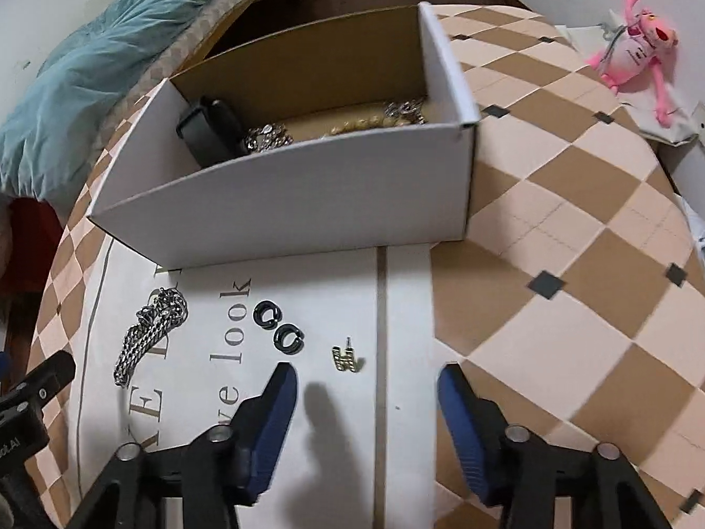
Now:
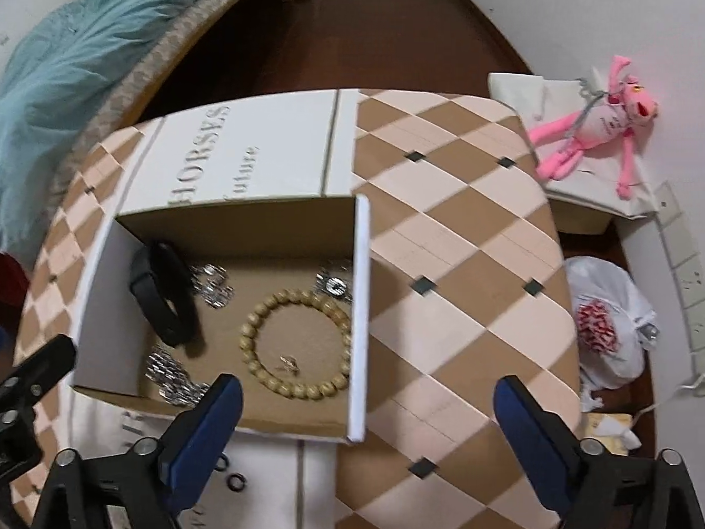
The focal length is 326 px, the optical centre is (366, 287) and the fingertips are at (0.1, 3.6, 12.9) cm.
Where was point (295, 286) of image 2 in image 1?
[360, 118]
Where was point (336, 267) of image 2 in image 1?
[404, 101]
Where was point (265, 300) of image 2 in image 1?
[328, 131]
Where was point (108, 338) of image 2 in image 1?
[144, 182]
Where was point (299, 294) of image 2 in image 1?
[367, 121]
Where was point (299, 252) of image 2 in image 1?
[361, 97]
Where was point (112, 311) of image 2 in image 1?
[154, 159]
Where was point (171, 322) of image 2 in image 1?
[221, 151]
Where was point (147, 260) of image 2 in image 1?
[197, 104]
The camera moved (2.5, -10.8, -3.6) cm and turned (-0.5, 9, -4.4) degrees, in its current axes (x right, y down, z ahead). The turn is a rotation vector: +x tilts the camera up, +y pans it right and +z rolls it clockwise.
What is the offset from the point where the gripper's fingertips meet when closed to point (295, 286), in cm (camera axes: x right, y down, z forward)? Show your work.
In image 1: (360, 118)
Lens distortion: too large to triangulate
Depth ≈ 22.2 cm
Right of the camera = (x − centre x) × depth ÷ focal length = (295 − 366) × 22.2 ÷ 326 = -4.8 cm
Down from the camera = (y − centre y) × depth ÷ focal length = (286 − 287) × 22.2 ÷ 326 = -0.1 cm
From the fingertips = (right, down, depth) − fingertips = (-4.8, -0.1, 22.2) − (0.1, 3.6, 12.9) = (-4.9, -3.7, 9.3) cm
Would the fingertips close on that exact spot? no
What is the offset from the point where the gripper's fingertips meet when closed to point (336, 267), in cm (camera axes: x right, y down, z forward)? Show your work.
In image 1: (404, 101)
Lens distortion: too large to triangulate
Depth ≈ 22.4 cm
Right of the camera = (x − centre x) × depth ÷ focal length = (336 − 366) × 22.4 ÷ 326 = -2.1 cm
Down from the camera = (y − centre y) × depth ÷ focal length = (267 − 287) × 22.4 ÷ 326 = -1.4 cm
From the fingertips = (right, down, depth) − fingertips = (-2.1, -1.4, 22.4) − (0.1, 3.6, 12.9) = (-2.2, -5.0, 9.5) cm
Would the fingertips close on that exact spot? no
